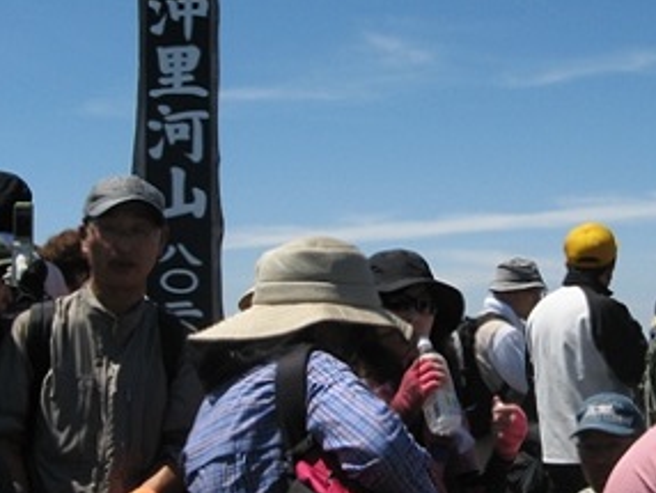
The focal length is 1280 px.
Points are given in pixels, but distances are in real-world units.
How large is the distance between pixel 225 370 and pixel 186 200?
11.2ft

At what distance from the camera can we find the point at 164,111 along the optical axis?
650 cm

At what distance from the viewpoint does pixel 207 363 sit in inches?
124

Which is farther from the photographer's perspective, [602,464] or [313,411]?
[602,464]

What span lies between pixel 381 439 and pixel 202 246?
373cm

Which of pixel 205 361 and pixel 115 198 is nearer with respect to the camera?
pixel 205 361

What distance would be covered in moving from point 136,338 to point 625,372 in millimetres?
3164

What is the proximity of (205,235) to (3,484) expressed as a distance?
347 cm

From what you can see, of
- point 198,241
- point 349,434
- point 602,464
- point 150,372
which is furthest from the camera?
point 198,241

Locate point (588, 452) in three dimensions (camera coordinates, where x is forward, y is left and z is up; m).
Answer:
(4.58, -0.94, -0.75)

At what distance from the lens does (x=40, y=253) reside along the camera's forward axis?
5.35 m

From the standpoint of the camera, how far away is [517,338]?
5367mm

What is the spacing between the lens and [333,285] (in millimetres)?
3177

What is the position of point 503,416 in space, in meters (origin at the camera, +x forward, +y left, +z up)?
(3.93, -0.54, -0.52)

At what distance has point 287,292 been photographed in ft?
10.4

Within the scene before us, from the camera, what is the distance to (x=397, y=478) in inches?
109

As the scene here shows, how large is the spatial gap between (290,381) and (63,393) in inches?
45.9

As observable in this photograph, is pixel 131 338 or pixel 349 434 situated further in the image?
pixel 131 338

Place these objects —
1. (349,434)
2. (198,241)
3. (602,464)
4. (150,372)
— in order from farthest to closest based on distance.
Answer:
(198,241)
(602,464)
(150,372)
(349,434)

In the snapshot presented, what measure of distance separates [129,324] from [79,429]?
35 centimetres

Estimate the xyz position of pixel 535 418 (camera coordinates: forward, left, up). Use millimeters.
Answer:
(6811, -1111, -922)

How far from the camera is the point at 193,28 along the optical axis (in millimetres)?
6587

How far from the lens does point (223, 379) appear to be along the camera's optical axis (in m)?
3.07
